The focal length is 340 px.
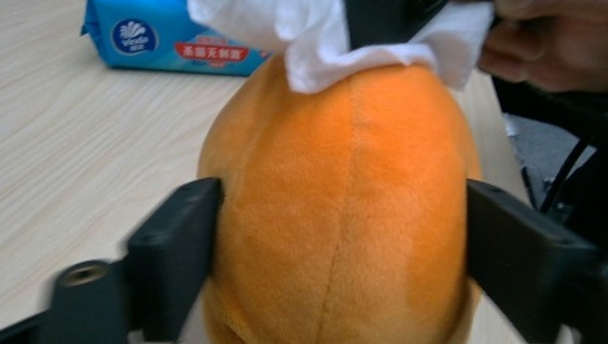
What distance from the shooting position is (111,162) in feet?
0.696

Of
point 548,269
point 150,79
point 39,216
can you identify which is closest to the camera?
point 548,269

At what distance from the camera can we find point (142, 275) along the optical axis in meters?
0.061

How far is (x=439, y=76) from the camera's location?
10.8cm

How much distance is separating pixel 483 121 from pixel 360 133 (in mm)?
290

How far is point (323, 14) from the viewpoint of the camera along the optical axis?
8.6 cm

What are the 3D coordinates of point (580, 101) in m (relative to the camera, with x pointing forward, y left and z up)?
(0.198, -0.166, 0.042)

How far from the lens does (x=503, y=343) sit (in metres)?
0.160

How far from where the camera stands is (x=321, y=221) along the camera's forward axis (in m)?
0.068

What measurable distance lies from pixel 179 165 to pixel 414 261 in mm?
184

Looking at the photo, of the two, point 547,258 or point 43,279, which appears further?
point 43,279

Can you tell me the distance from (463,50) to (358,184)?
6.7cm

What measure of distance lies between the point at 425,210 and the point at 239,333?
0.159ft

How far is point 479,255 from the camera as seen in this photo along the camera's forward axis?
79 millimetres

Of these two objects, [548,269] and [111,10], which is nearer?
[548,269]

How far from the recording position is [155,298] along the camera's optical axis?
62 millimetres

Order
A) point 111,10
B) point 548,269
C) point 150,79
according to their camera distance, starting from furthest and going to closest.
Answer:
point 150,79, point 111,10, point 548,269

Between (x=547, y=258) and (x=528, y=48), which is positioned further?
(x=528, y=48)

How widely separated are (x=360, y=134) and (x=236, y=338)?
53 mm

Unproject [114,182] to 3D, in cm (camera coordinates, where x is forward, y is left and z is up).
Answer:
(20.1, 11.4, -0.7)

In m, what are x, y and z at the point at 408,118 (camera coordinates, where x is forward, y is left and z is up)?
(0.075, -0.023, 0.012)

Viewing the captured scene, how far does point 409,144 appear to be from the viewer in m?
0.073

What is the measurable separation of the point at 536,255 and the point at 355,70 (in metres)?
0.055
